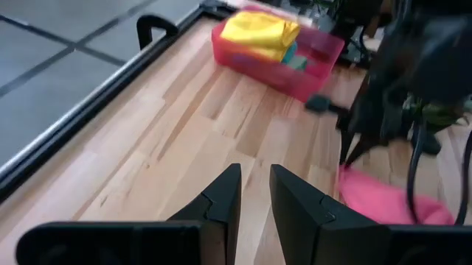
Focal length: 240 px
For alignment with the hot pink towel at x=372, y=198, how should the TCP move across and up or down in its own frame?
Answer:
right 7.7 in, down 6.2 in
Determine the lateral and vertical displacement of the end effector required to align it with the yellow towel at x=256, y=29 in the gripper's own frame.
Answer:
right 1.0 in, up 3.6 in
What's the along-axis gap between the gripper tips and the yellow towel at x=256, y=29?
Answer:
around 17.3 in
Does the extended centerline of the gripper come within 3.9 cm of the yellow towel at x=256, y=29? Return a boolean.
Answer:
false
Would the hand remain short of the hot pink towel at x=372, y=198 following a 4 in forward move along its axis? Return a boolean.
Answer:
true
